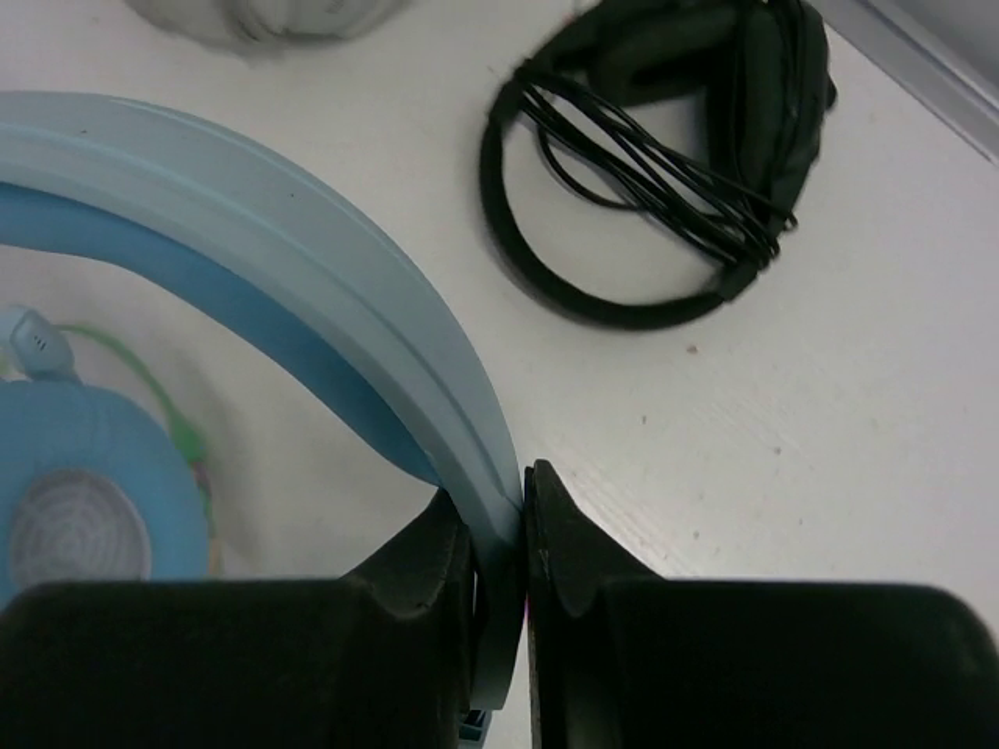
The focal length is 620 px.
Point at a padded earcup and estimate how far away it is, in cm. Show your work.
Position in the image: (657, 58)
Edge pixels: (587, 72), (729, 41)
Span in the image = √((729 − 587)² + (72 − 41)²) = 145 px
Physical span ≈ 6.9 cm
Depth = focal length × physical span / span in the image = 620 × 6.9 / 145 = 29.5 cm
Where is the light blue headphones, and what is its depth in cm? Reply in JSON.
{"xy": [144, 188], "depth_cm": 8.2}
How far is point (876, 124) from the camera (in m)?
0.354
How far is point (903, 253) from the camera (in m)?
0.343
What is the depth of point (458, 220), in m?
0.343
